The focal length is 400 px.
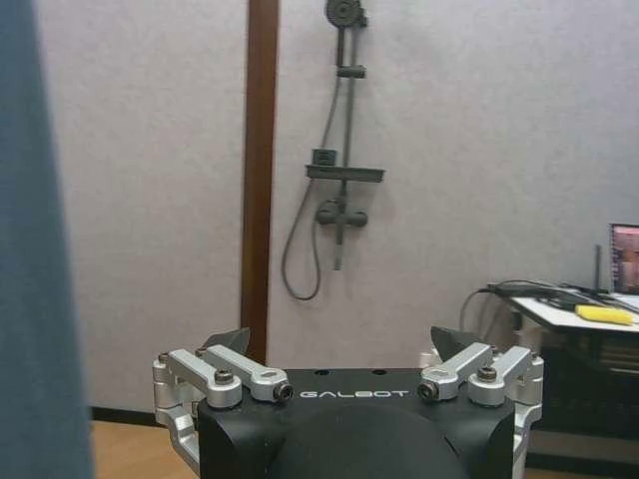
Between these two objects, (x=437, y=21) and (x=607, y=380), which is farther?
(x=437, y=21)

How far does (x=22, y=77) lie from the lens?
26.3cm

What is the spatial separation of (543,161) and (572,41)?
429 mm

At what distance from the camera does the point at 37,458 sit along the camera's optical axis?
288 mm

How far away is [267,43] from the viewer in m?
0.606

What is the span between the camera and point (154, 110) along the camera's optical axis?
1542 mm

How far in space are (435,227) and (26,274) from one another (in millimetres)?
1399

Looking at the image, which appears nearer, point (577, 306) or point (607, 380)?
point (577, 306)

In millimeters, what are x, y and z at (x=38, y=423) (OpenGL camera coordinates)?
(-208, -132, -287)

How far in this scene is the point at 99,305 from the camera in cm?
165.1

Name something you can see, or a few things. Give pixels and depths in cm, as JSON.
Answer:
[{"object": "rack post", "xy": [263, 180], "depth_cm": 63.3}]

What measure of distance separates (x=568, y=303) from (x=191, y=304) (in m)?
1.348

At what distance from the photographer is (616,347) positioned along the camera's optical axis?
1.105 metres

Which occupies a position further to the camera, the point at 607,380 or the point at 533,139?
the point at 533,139

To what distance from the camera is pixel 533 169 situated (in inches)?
57.51

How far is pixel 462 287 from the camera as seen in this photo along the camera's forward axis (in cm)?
152.8

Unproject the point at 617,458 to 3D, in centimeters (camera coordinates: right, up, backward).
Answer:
(118.8, -85.8, -156.9)

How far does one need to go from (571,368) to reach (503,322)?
10.53 inches
